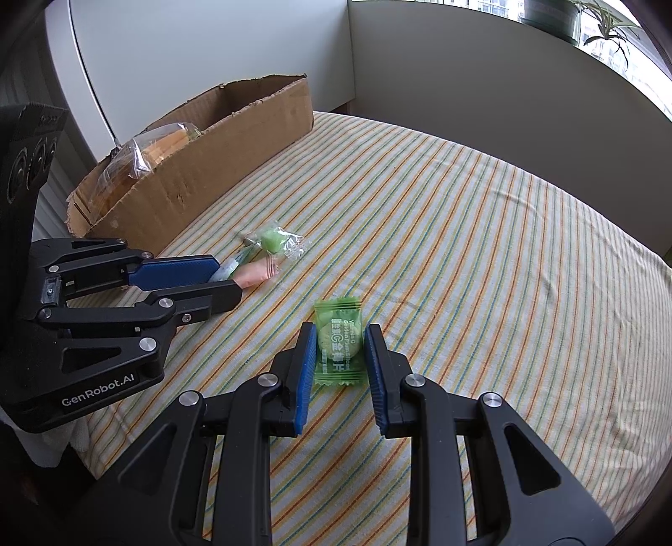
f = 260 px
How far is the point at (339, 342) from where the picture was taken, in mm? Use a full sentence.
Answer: The point at (339, 342) is at a depth of 118 mm.
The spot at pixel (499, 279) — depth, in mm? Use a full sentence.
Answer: From where the picture was taken, the spot at pixel (499, 279) is about 133 mm away.
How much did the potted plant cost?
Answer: The photo can't show what the plant cost.
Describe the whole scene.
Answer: Black robotic grippers with blue pads reach over a surface covered in striped cloth, with a small green packet between the nearest pair of fingers. A few more small wrapped items lie by the gripper on the left, and a cardboard box holding something in clear plastic sits behind them. Pale panels surround the far side, and a potted plant stands near a bright window.
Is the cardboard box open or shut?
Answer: The cardboard box is open at the top.
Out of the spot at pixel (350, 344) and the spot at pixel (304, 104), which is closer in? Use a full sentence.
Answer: Comparing how far the spot at pixel (350, 344) and the spot at pixel (304, 104) are from the camera, the nearer is the spot at pixel (350, 344).
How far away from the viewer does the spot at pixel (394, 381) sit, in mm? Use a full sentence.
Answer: Relative to the camera, the spot at pixel (394, 381) sits at a depth of 78 mm.
